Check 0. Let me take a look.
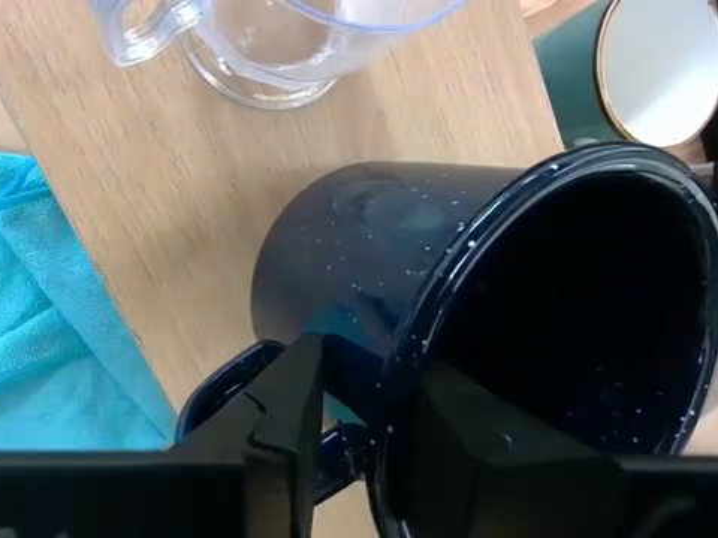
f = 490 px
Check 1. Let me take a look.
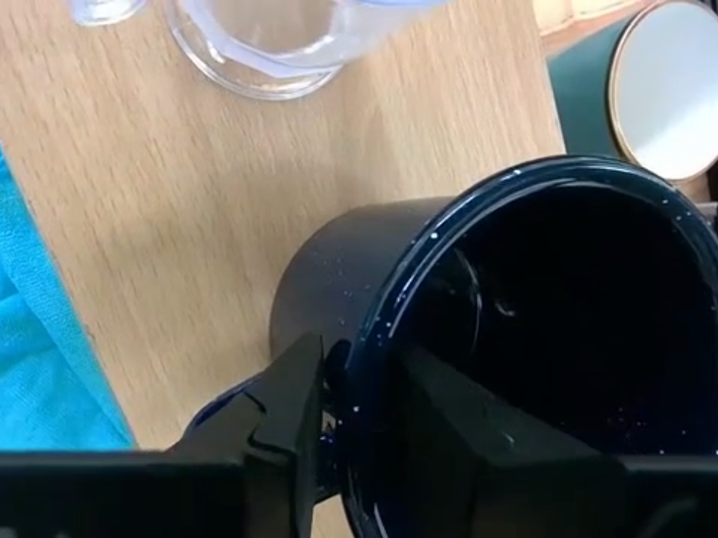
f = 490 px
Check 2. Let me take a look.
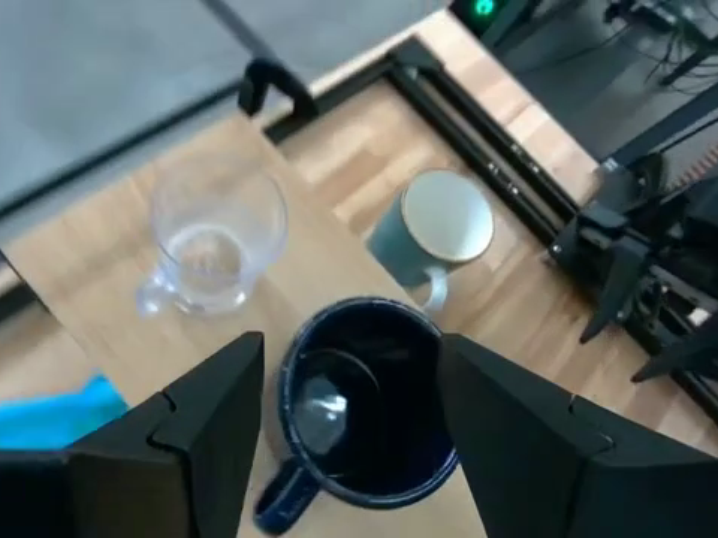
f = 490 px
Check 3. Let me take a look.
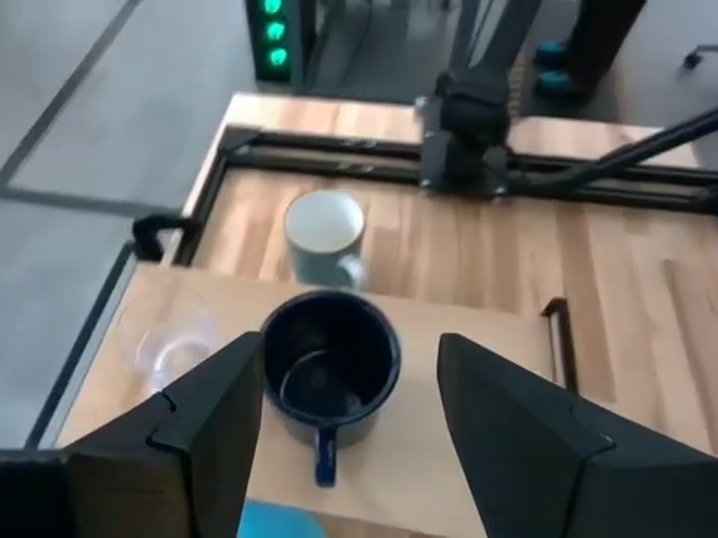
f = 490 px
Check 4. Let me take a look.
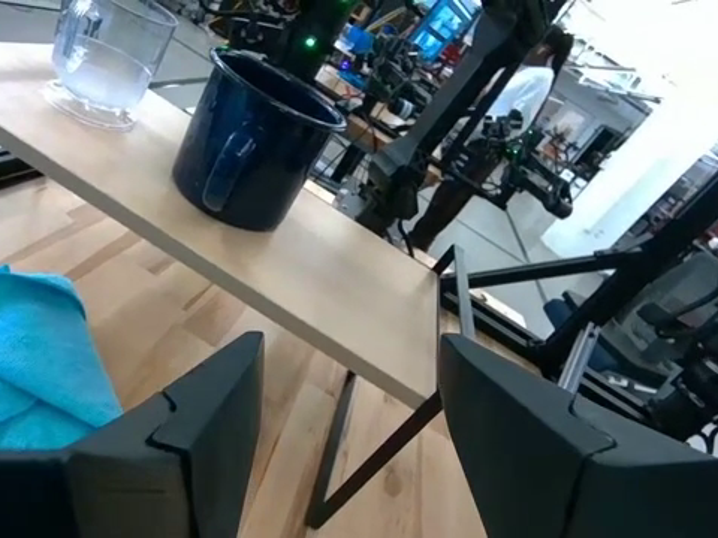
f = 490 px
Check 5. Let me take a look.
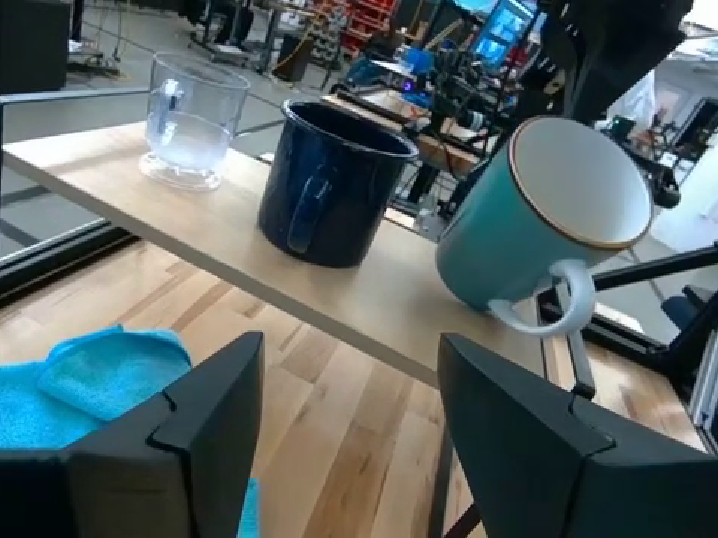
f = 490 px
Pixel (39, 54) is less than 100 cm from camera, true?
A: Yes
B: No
B
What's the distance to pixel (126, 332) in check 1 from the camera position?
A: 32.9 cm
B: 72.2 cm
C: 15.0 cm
C
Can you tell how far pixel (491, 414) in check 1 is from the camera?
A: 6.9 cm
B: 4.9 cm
A
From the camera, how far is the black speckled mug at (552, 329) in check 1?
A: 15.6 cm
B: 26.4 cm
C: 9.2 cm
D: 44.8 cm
A
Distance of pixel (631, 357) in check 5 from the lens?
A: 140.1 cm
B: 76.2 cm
B
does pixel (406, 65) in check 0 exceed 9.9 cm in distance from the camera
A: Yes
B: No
A
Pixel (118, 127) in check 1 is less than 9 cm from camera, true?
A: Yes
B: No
B
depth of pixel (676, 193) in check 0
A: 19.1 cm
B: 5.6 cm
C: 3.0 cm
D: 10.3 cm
D
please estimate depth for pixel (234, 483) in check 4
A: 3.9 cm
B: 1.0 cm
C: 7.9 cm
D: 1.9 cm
C
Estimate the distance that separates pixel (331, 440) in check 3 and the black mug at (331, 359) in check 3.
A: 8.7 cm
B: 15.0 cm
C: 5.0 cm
A
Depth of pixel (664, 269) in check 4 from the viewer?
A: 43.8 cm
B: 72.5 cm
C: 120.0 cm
B
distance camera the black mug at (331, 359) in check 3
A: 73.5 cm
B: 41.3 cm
B
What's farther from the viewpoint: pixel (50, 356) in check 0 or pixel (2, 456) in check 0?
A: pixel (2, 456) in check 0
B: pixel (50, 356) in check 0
B
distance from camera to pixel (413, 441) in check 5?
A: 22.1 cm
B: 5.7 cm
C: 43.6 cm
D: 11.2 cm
C
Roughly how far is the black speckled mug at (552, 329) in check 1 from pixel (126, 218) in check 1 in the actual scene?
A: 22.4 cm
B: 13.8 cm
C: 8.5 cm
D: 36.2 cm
B
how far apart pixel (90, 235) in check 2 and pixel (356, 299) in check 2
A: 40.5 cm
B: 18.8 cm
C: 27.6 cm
B
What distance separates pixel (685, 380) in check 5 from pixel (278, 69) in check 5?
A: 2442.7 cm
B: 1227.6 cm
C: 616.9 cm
C
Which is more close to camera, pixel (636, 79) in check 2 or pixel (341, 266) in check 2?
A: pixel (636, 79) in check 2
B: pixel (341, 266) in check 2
B
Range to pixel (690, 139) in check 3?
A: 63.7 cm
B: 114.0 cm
A
